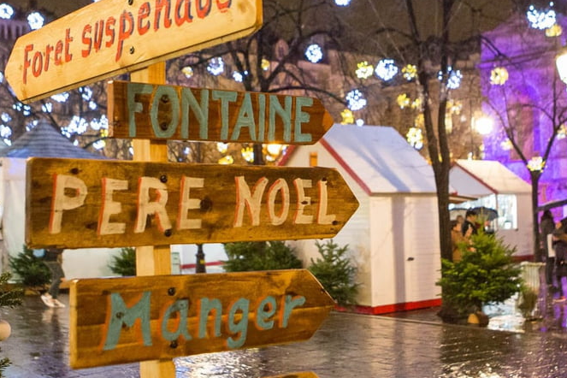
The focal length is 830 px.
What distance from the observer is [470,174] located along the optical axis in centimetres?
2213

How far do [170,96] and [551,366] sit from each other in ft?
25.9

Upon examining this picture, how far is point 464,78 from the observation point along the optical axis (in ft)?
91.2

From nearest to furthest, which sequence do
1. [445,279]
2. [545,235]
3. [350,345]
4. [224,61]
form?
[350,345] → [445,279] → [545,235] → [224,61]

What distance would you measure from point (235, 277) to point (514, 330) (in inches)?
412

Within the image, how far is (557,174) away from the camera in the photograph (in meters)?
53.9

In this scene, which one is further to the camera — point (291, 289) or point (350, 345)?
point (350, 345)

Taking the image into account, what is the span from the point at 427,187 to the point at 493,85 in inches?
668

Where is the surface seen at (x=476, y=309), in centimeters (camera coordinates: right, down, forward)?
(330, 206, 1394)

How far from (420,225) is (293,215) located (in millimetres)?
13203

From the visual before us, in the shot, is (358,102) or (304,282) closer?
(304,282)

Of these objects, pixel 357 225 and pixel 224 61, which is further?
pixel 224 61

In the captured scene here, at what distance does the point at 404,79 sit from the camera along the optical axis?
2036 centimetres

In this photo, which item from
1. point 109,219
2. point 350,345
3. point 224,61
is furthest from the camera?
point 224,61

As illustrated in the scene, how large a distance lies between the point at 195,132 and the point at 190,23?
1.39 feet

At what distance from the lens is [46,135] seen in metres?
21.7

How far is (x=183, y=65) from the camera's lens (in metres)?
20.3

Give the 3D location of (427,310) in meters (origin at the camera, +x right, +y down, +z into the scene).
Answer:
(2.83, 2.39, 16.16)

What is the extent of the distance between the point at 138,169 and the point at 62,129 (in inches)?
1386

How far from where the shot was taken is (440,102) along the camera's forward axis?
1583cm

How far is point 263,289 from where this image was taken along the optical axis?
335cm

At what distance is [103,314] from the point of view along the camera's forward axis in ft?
9.91

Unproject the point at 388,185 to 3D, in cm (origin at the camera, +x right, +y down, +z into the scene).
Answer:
(203, -7, 1587)
